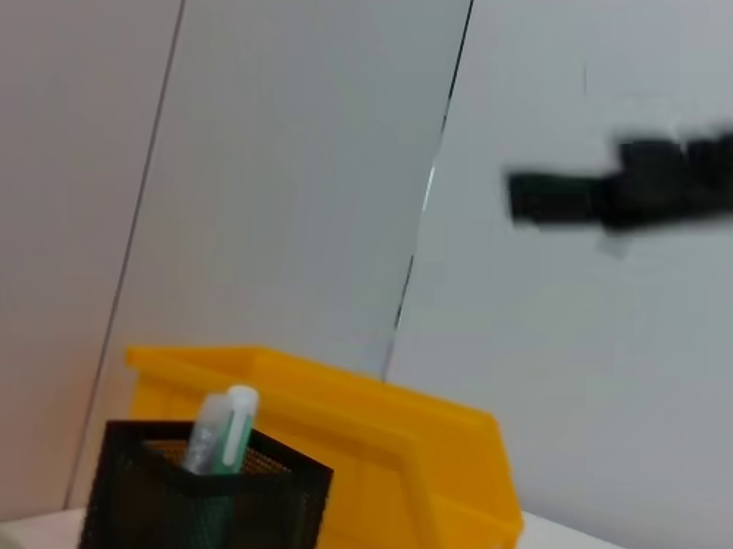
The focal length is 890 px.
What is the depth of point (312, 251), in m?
0.770
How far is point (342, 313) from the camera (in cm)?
84.0
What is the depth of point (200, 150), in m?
0.615
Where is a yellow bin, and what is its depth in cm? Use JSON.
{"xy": [422, 521], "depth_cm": 43.8}
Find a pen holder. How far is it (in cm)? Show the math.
Location: (178, 540)
Edge pixels: (87, 512), (315, 543)
Span in the image = √((315 - 87)² + (543 - 512)²) = 230 px
Real span ≈ 9.6 cm
Depth = focal length × real span / span in the image = 890 × 9.6 / 230 = 37.1 cm
